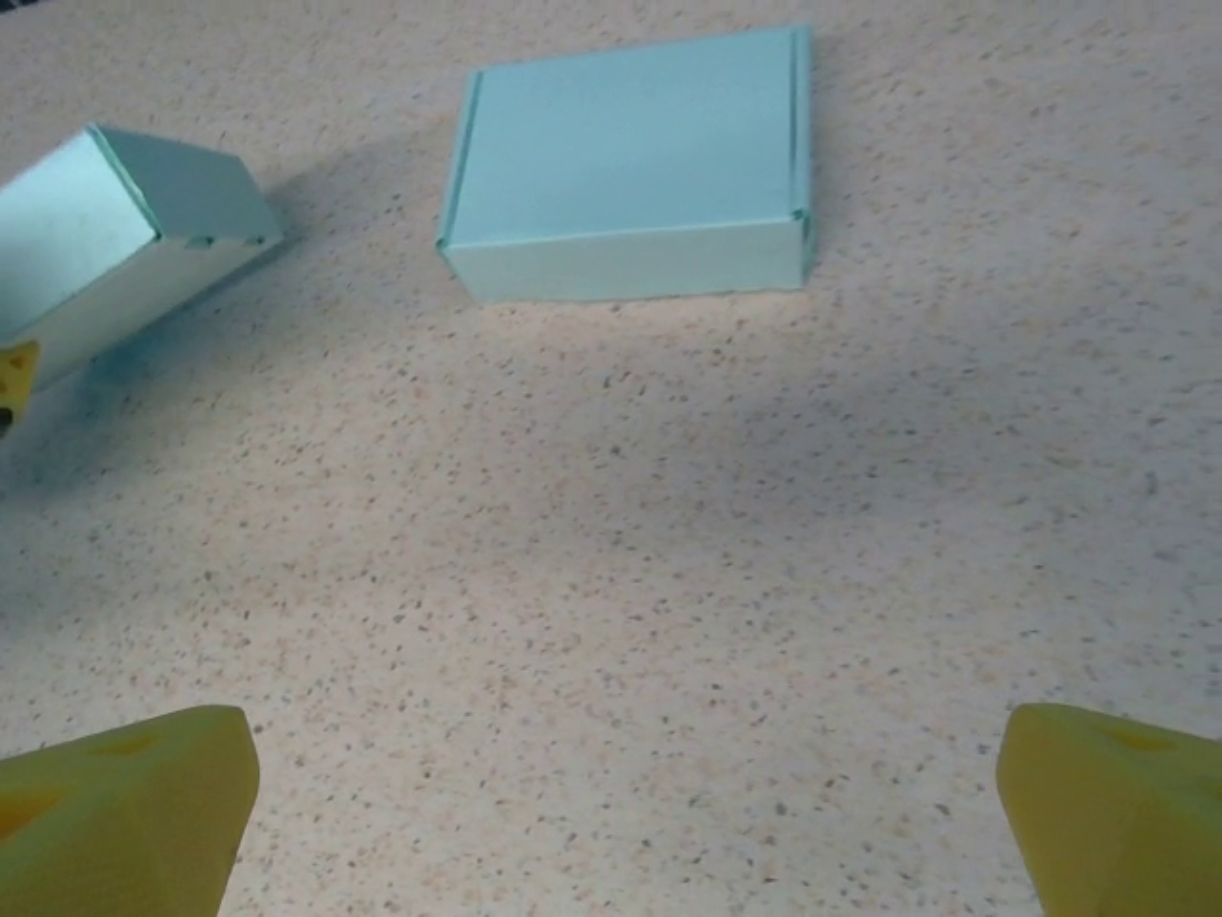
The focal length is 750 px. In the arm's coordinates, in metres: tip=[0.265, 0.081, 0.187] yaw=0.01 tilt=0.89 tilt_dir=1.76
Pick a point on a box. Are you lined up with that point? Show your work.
Box: at (634, 172)
Spot straight below the gripper: (739, 772)
Error right in the image ≈ -0.022 m
Error up in the image ≈ 0.224 m
Image right, in the arm's axes = (cos(yaw), sin(yaw)) = (cos(0.01), sin(0.01)) = (1.000, 0.010)
Image up, in the arm's axes = (-sin(yaw), cos(yaw)) = (-0.010, 1.000)
Move = error right × image right + error up × image up = -0.022 × (1.000, 0.010) + 0.224 × (-0.010, 1.000) = (-0.024, 0.224) m
Target = tip + move = (0.265, 0.081) + (-0.024, 0.224) = (0.241, 0.305) m
Length of the move = √((-0.024)² + 0.224²) = 0.225 m
Lined up (within 0.02 m)? 0.225 ≥ 0.02, so no
